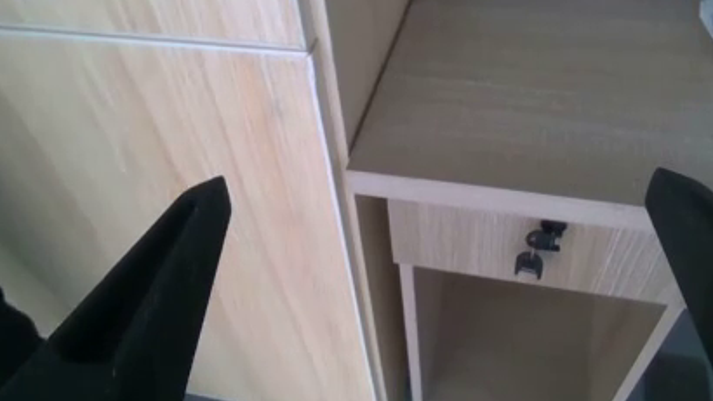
Q1. Depth to pixel x=637, y=193, please. Round it. Say it as you would aloud.
A1. Forty-three centimetres.

Q2. Is the camera more than 40 centimetres away from pixel x=80, y=250?
A2. Yes.

Q3. Would you say pixel x=301, y=365 sits under 200 centimetres away from the camera?
A3. Yes.

Q4. Report the point-to-point distance between pixel x=308, y=278 and pixel x=80, y=250. Round it. Say it as you would aloud.
A4. Twenty-nine centimetres.

Q5. Quick one: depth of pixel x=552, y=28? Round it. Say it as you would aloud.
A5. Fifty-eight centimetres.

Q6. Say the depth of pixel x=308, y=278. Round it. Say it as you would aloud.
A6. Sixty-two centimetres.

Q7. How far off is pixel x=65, y=98 from whoever took this picture? Round it. Say it as you would aloud.
A7. Fifty centimetres.

Q8. In this picture, how far from the camera is pixel x=87, y=228? Round it. Say it as you would aloud.
A8. Sixty-five centimetres.

